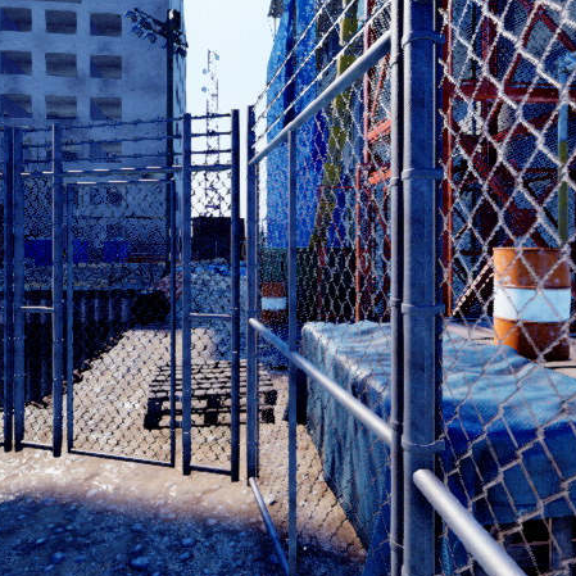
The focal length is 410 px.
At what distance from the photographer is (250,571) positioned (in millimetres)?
2361

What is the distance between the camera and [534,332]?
3.46 m

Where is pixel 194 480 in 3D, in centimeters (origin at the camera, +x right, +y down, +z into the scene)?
(-71, 140, 318)

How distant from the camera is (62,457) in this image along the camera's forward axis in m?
3.43

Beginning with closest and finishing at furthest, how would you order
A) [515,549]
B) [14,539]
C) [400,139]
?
[400,139], [515,549], [14,539]

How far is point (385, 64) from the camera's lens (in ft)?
24.1

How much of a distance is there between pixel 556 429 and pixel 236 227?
2.11 m

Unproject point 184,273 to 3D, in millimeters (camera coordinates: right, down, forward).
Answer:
(-792, -122, 3053)

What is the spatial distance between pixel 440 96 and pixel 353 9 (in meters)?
12.1

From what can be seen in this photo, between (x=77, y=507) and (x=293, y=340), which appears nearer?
(x=293, y=340)

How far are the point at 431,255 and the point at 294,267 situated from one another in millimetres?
1078

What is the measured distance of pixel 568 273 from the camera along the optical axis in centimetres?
346

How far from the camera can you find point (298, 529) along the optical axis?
2.70m

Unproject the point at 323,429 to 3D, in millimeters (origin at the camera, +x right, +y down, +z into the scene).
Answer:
(265, 1077, 3379)

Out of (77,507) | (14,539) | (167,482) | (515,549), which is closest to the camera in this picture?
(515,549)

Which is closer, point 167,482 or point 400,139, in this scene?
point 400,139

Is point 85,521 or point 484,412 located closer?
point 484,412

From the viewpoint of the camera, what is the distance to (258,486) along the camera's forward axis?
122 inches

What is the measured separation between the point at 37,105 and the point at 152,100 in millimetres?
10444

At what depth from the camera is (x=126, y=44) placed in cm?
3582

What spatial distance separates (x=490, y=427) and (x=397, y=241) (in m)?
1.23

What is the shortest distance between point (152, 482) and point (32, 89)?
4385 cm

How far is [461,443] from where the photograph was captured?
181 cm
